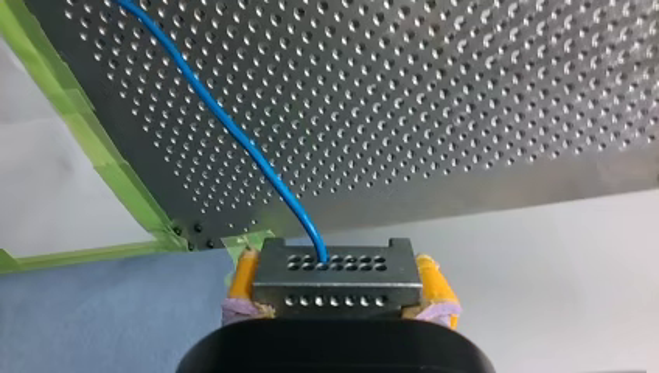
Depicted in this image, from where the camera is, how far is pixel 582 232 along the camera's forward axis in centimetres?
52.8

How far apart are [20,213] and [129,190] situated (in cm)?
18.2

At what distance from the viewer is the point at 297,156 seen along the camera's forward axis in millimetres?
478

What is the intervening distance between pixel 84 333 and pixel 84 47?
541 mm

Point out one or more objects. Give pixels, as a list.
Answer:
- metal connector (338, 280)

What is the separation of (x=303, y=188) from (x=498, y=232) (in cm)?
22.5

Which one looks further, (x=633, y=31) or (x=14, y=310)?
(x=14, y=310)

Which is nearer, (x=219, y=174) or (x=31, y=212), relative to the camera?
(x=219, y=174)

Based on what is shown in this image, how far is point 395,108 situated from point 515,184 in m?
0.153

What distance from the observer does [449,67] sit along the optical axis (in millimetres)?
395

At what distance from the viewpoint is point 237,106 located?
1.470 ft

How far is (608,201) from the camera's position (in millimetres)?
495

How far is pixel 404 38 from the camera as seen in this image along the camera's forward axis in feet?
1.254

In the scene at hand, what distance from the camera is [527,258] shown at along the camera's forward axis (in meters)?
0.569

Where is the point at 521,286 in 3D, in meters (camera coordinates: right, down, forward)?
(0.254, 0.117, 0.629)

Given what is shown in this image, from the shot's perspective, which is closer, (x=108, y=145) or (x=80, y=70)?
(x=80, y=70)

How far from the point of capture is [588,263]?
0.573 meters

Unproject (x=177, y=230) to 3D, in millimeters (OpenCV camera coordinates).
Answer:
(-190, 39, 580)
